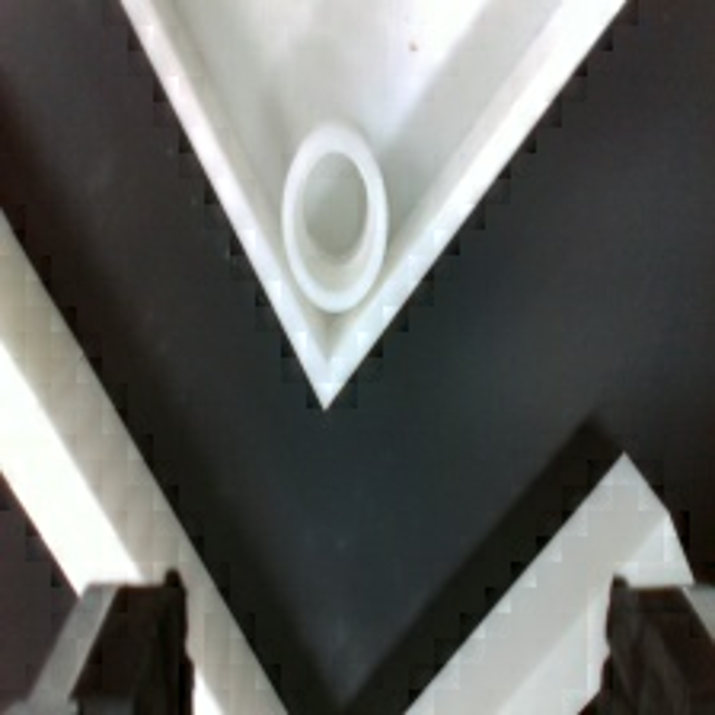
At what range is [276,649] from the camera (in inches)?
8.24

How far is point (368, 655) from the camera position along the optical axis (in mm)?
212

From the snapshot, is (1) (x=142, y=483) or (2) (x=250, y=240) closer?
(2) (x=250, y=240)

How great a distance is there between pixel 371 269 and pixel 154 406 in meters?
0.09

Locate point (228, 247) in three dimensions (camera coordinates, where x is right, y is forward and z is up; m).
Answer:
(-0.048, 0.181, 0.021)

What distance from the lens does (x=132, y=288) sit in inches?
7.16

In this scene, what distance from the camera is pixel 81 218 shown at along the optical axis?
6.98 inches

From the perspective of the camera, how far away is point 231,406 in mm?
191

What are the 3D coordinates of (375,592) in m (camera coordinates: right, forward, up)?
(0.005, 0.207, -0.055)

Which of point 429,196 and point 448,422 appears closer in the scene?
point 429,196

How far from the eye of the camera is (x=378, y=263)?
0.15 metres

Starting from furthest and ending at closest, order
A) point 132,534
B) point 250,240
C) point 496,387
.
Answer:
point 496,387, point 132,534, point 250,240

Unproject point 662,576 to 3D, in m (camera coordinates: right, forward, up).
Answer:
(0.105, 0.177, -0.044)

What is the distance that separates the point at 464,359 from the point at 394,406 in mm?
29

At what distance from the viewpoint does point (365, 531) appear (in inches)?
7.96

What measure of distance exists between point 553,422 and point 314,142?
0.371 feet

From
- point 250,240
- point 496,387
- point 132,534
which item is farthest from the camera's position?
point 496,387

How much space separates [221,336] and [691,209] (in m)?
0.17

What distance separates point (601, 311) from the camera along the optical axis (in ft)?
0.62

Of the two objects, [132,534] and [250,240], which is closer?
[250,240]

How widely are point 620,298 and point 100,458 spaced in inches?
7.45

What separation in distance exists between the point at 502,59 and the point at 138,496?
0.507 feet

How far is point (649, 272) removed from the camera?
0.619ft
